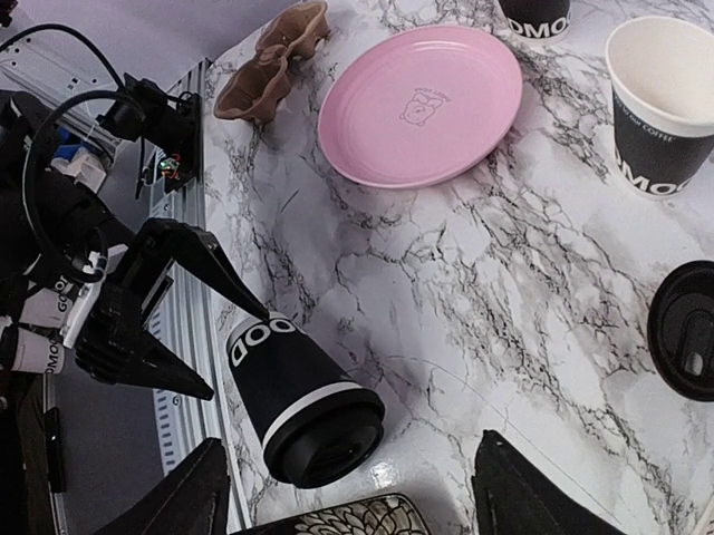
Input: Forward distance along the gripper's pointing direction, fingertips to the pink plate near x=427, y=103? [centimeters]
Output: 30.9 centimeters.
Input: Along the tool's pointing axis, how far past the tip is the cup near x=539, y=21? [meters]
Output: 0.277 meters.
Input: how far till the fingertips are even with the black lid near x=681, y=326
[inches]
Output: 3.3 inches.
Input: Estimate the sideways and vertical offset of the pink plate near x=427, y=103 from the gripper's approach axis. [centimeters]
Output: Right: 7.6 centimeters, then up: 7.8 centimeters.
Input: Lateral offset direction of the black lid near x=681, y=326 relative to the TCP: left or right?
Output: Right.
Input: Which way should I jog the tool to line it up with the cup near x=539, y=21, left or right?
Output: Right.
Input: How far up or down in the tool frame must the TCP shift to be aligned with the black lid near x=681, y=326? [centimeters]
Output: Down: 2.8 centimeters.
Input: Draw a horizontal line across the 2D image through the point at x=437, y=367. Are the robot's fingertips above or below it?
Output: Below.
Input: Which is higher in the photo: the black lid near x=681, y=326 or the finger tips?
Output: The black lid near x=681, y=326.
